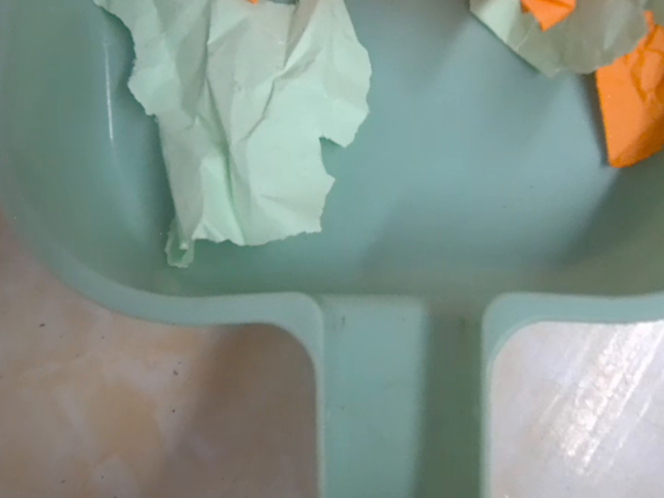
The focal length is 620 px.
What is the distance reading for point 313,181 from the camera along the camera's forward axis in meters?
0.117

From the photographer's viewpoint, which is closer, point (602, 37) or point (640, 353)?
point (602, 37)

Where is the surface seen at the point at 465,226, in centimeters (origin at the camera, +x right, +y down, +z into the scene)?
(2.8, -0.5, 12.5)

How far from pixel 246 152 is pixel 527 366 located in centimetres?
7.2

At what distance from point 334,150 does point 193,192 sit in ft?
0.097

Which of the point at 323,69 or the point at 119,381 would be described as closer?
the point at 323,69

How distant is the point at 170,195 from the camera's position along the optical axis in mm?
128

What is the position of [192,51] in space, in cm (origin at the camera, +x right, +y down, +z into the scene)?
(-2.7, -3.6, 12.1)

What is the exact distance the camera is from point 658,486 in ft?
0.426

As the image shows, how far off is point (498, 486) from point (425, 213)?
5.7cm

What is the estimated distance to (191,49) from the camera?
0.399 feet

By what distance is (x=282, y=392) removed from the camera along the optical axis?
13.5 centimetres

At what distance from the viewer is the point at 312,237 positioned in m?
0.128

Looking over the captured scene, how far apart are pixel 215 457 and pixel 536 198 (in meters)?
0.085

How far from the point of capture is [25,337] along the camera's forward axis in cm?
13.9

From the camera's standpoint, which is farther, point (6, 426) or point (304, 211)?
point (6, 426)

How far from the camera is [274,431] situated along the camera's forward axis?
13.6cm

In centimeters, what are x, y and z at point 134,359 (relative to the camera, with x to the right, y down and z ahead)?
(-4.1, 2.1, 13.7)

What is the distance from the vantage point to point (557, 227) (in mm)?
123

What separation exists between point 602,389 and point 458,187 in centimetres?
5.2

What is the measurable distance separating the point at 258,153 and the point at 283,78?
1.4 cm
